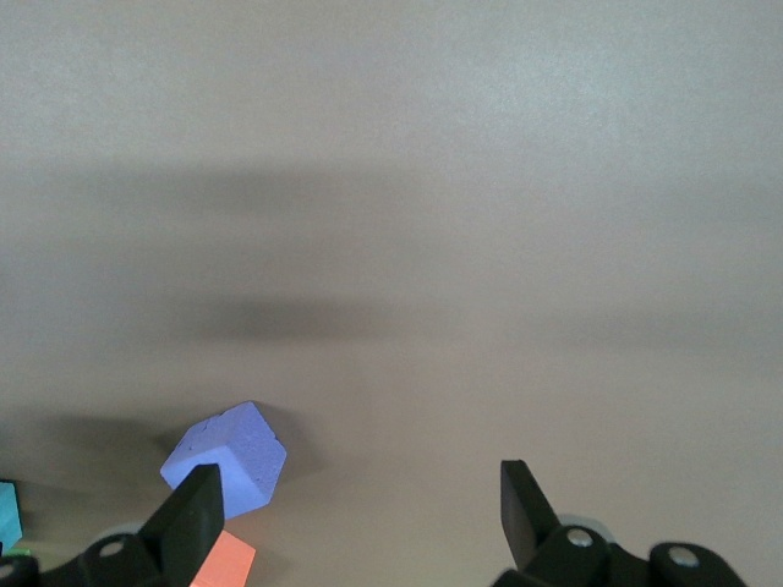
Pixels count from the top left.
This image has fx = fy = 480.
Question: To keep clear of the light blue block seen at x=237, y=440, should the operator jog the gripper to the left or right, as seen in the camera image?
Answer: right

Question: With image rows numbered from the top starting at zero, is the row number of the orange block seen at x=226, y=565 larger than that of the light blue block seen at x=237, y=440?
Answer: yes

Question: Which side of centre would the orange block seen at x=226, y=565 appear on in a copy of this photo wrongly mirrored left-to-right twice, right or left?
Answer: left

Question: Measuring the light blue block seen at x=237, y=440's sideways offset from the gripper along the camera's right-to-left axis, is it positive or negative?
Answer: positive

